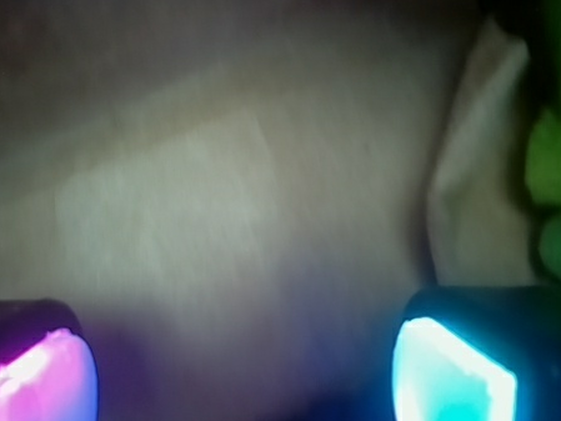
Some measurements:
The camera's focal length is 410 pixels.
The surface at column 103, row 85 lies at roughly 9.2cm from the camera.
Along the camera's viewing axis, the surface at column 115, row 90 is 9.2cm out.
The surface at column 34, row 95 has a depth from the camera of 9.0cm.
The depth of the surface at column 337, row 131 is 9.9cm.
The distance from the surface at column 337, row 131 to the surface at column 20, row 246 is 7.8cm.
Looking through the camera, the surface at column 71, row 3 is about 9.3cm away.
